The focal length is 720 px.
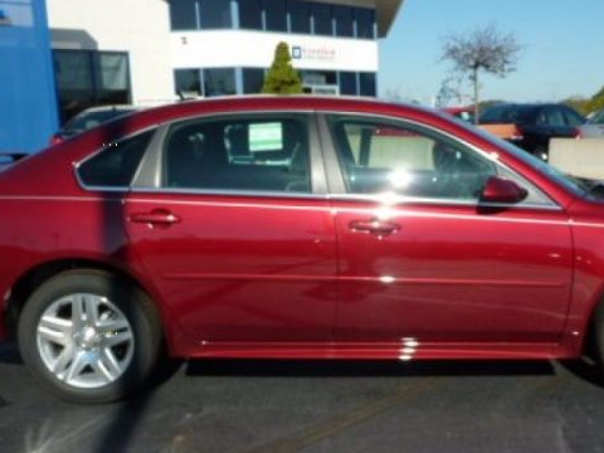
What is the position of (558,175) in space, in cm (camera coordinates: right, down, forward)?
(140, -28, 390)

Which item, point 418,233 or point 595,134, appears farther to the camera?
point 595,134

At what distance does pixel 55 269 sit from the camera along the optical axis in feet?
12.9

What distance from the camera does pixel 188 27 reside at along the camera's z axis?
1211 inches

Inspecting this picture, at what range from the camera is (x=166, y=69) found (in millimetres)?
30089

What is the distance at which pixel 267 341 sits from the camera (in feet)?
12.6

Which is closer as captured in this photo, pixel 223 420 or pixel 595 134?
pixel 223 420

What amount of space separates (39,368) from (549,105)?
15133 millimetres

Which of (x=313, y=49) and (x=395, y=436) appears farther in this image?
(x=313, y=49)

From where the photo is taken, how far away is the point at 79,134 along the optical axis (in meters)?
4.13

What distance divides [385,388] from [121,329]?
1466 millimetres

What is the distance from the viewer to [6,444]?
3.48 metres

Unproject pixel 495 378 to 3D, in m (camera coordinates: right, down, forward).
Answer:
(1.11, 0.87, 4.04)

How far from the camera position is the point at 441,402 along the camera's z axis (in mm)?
3751

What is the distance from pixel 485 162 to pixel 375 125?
606 millimetres

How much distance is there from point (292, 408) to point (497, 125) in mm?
13982

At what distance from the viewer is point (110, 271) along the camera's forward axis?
153 inches

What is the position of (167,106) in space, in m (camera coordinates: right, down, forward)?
(-0.72, -0.64, 4.00)

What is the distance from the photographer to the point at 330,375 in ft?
13.8

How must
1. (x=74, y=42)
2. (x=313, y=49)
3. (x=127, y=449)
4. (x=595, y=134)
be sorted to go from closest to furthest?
(x=127, y=449)
(x=595, y=134)
(x=74, y=42)
(x=313, y=49)

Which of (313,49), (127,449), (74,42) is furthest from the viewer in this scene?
(313,49)

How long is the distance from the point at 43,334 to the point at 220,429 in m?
1.13

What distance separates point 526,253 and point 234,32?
28486mm
